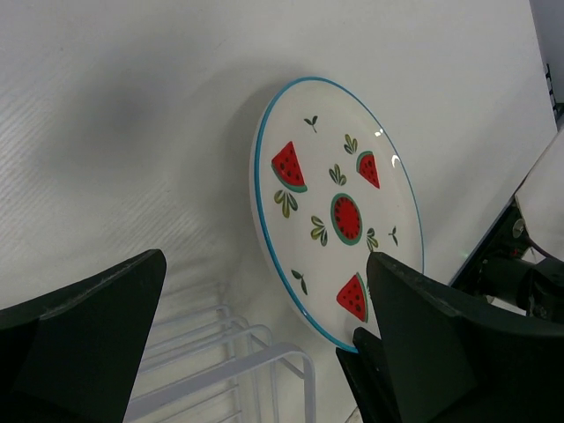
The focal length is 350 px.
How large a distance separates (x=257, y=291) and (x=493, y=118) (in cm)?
36.3

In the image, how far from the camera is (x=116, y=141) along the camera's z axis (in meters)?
0.222

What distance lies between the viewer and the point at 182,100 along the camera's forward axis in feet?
0.775

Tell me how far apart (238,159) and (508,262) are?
0.403 meters

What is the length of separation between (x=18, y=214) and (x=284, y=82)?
7.99 inches

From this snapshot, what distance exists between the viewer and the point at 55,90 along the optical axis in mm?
199

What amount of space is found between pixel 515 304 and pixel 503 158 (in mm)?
193

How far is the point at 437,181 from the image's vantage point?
15.73 inches

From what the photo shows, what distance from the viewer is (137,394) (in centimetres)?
27.3

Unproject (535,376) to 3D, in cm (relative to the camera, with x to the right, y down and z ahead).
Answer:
(4.1, 2.6, 5.5)

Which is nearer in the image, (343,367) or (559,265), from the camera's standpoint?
(343,367)

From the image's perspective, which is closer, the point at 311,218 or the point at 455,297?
the point at 455,297

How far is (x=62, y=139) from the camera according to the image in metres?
0.207

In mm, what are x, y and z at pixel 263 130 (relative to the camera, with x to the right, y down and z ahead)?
(-8, -50, 200)

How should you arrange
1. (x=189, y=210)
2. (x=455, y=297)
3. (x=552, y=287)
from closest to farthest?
1. (x=455, y=297)
2. (x=189, y=210)
3. (x=552, y=287)

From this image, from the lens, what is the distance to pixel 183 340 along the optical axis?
0.928 feet

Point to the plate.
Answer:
(339,198)

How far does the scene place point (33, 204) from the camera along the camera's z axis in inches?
8.17
